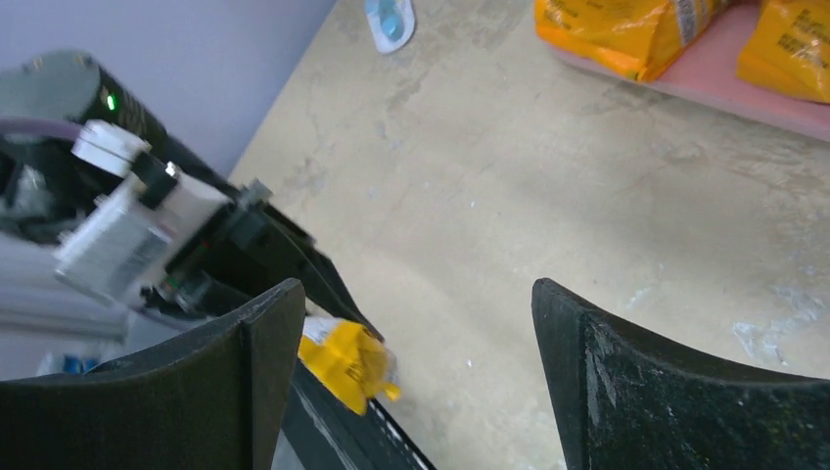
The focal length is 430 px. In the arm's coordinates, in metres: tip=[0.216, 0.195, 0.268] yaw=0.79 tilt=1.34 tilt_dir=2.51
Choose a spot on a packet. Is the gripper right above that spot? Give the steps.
Packet: pixel (346, 357)
Where the gripper would land: (594, 361)
Gap right in the image ≈ -0.063 m
Gap up in the image ≈ -0.016 m
Image right, in the arm's axes = (cos(yaw), sin(yaw)) = (cos(0.79), sin(0.79)) = (0.704, 0.710)
Image up, in the arm's axes = (-sin(yaw), cos(yaw)) = (-0.710, 0.704)
Move = gap right * image right + gap up * image up = -0.063 * (0.704, 0.710) + (-0.016) * (-0.710, 0.704) = (-0.033, -0.056) m
Goal = tip + move = (0.216, 0.195) + (-0.033, -0.056) = (0.183, 0.139) m
Length of the move = sqrt((-0.033)^2 + (-0.056)^2) = 0.065 m
Lined up (within 0.02 m)? 0.065 >= 0.02, so no
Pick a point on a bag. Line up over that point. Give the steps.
Bag: pixel (632, 34)
Where the gripper would land: (594, 361)
Gap right in the image ≈ 0.086 m
Gap up in the image ≈ 0.237 m
Image right, in the arm's axes = (cos(yaw), sin(yaw)) = (cos(0.79), sin(0.79)) = (0.704, 0.710)
Image up, in the arm's axes = (-sin(yaw), cos(yaw)) = (-0.710, 0.704)
Move = gap right * image right + gap up * image up = 0.086 * (0.704, 0.710) + 0.237 * (-0.710, 0.704) = (-0.108, 0.228) m
Goal = tip + move = (0.216, 0.195) + (-0.108, 0.228) = (0.108, 0.423) m
Length of the move = sqrt((-0.108)^2 + 0.228^2) = 0.252 m
Lined up already (within 0.02 m)? 0.252 >= 0.02, so no
